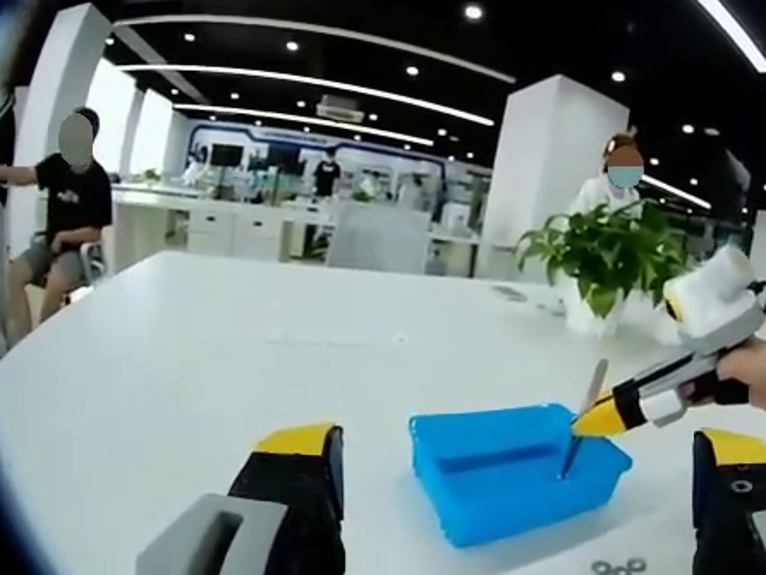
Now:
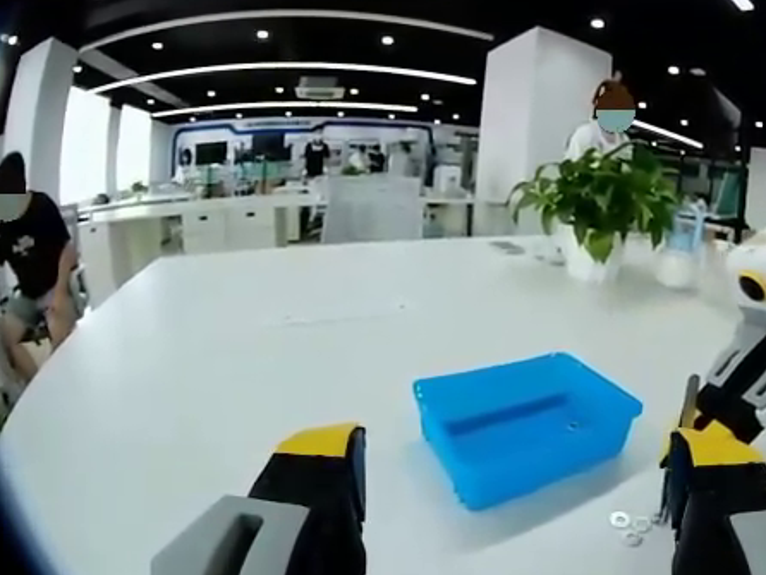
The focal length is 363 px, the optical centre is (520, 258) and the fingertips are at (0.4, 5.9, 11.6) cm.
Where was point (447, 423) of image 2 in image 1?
[439, 460]
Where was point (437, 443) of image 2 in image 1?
[427, 479]
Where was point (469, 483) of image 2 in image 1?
[456, 520]
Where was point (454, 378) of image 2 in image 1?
[449, 418]
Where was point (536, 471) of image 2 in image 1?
[524, 515]
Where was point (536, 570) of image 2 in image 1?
out of view
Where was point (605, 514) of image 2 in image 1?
[587, 560]
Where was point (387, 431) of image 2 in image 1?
[377, 461]
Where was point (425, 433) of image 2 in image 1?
[415, 467]
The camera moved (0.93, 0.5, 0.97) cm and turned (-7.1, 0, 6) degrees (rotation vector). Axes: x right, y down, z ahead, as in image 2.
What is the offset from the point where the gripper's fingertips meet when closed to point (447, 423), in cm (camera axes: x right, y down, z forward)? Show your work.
Match in image 1: (439, 460)
Lens distortion: too large to triangulate
Estimated depth: about 31.2 cm
Right of the camera: about -6.9 cm
Down from the camera: about 15.5 cm
From the fingertips = (right, down, depth) - fingertips = (-6.9, 15.5, 31.2) - (0.4, 5.9, 11.6) = (-7.3, 9.6, 19.6) cm
Between the fingers? no
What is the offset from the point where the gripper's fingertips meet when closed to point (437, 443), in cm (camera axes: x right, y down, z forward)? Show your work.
Match in image 1: (427, 479)
Lens distortion: noticeable, but triangulation still works here
With the camera's turn undone = (427, 479) rotated by (7.1, 0, -6) degrees = (453, 429)
Shift in x = 453 - 437 = 16 px
Pixels from centre = 453 - 520 = -67 px
Depth = (focal length * move right - pixels from centre * move ahead) / shift = (363 * 0.93 - (-67) * 0.97) / 16 = (337.59 - (-64.99)) / 16 = 402.58 / 16 = 25.2 cm
Right of the camera: about -6.5 cm
Down from the camera: about 14.5 cm
From the fingertips = (right, down, depth) - fingertips = (-6.5, 14.5, 25.2) - (0.4, 5.9, 11.6) = (-6.9, 8.6, 13.6) cm
Between the fingers? no
